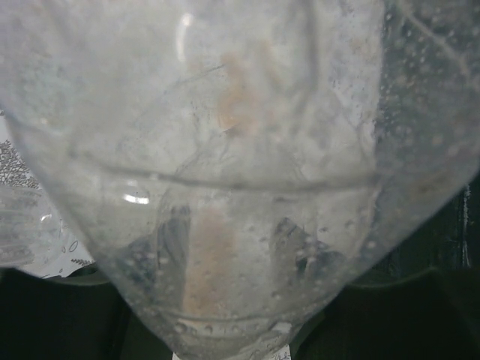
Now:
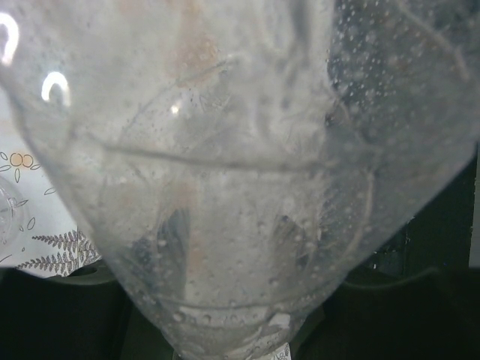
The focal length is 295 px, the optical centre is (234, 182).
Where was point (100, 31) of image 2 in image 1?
[167, 82]
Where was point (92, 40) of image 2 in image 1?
[159, 90]
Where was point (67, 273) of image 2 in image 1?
hidden
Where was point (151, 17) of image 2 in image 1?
[212, 74]
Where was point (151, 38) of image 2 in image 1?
[209, 91]
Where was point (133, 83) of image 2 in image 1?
[188, 128]
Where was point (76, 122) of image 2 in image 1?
[132, 157]
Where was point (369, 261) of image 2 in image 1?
hidden
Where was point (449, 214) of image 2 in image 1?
out of view
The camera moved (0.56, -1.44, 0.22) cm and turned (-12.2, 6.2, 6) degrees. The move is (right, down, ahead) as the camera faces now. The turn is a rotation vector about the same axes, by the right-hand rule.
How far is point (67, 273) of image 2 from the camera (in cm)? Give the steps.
Same point in image 1: hidden, so can't triangulate
Depth ≈ 21.9 cm
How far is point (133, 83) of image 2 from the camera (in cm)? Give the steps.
Same point in image 1: (188, 128)
Lens distortion: small
Without the rotation = (188, 128) rotated by (12.2, -6.2, -6) degrees = (141, 65)
Disparity in y = 65 - 83 = -18 px
Pixels from centre = 65 - 182 = -117 px
Depth = (focal length * move down - pixels from centre * move ahead) / disparity = (295 * (-1.44) - (-117) * 0.22) / (-18) = (-424.8 - (-25.74)) / (-18) = -399.06 / (-18) = 22.2 cm
